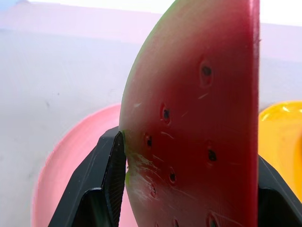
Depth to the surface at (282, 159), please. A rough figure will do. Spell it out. Twenty-two centimetres
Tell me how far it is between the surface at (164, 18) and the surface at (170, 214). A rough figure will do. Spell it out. Eight centimetres
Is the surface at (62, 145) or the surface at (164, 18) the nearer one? The surface at (164, 18)
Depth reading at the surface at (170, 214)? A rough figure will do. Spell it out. Seven centimetres
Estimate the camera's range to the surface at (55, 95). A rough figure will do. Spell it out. Twenty-nine centimetres
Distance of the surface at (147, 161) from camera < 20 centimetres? Yes
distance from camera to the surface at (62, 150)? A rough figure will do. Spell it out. Twenty centimetres
